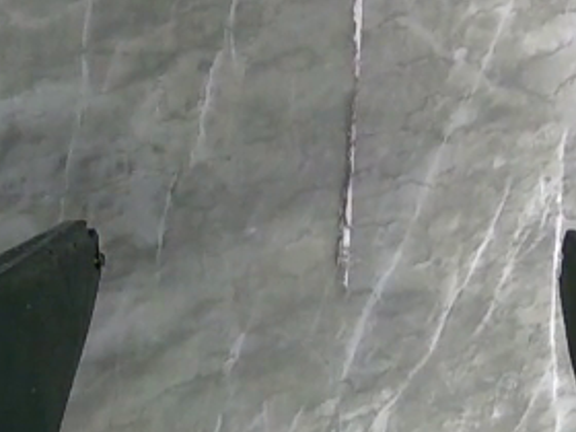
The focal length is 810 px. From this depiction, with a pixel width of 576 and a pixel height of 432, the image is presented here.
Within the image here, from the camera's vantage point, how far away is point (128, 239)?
0.633 ft

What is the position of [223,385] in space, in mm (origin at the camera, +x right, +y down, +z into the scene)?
(-17, 44, 219)

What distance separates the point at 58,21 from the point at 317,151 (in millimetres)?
71

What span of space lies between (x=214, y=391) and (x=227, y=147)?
6.7 centimetres

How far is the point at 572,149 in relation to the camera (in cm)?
24.8

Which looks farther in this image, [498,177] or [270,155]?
[498,177]

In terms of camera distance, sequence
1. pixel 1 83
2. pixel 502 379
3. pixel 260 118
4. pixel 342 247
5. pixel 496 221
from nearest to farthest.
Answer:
1. pixel 1 83
2. pixel 260 118
3. pixel 342 247
4. pixel 496 221
5. pixel 502 379

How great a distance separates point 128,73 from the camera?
0.180m

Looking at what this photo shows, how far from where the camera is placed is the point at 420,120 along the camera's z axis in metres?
0.218

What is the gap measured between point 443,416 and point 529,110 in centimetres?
10.2

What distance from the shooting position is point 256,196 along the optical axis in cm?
20.4

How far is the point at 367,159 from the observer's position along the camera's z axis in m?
0.215

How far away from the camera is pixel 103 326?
0.648 feet

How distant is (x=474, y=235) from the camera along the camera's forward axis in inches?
9.50

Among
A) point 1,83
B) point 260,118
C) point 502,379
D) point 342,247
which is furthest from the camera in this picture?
point 502,379

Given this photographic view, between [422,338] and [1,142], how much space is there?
13.4 cm

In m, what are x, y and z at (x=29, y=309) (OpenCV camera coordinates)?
(-0.038, 0.014, 0.124)

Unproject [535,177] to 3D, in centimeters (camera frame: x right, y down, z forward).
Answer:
(7.7, -1.2, 24.4)

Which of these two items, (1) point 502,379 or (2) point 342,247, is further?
(1) point 502,379

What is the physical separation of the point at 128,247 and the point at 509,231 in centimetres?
11.8

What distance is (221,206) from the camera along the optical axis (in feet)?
0.659

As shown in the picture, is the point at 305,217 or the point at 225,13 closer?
the point at 225,13

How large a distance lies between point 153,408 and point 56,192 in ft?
0.209
